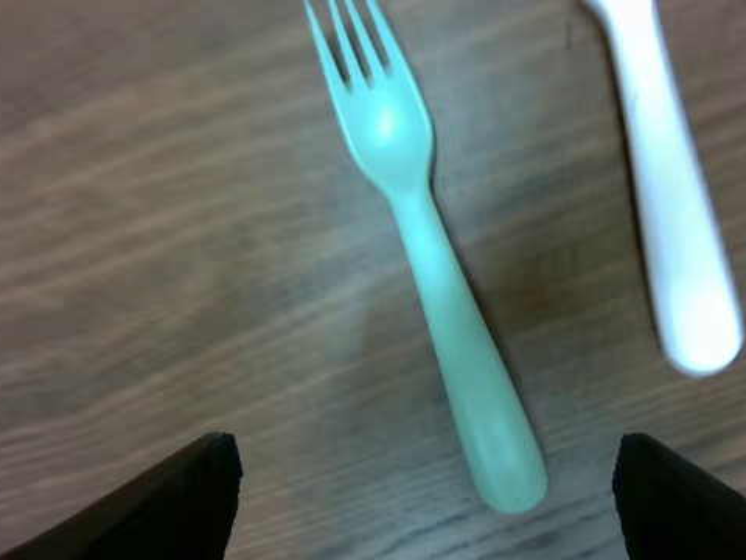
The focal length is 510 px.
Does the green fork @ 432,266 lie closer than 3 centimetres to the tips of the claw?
no
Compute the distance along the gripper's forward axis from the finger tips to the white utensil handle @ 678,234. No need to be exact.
6 centimetres
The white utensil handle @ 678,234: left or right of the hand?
right
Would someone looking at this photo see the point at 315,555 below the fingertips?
yes
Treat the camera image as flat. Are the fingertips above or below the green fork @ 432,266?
below
